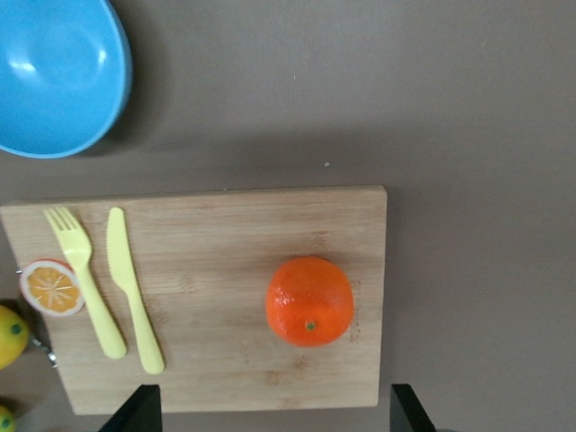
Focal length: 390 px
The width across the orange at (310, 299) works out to 0.069m.
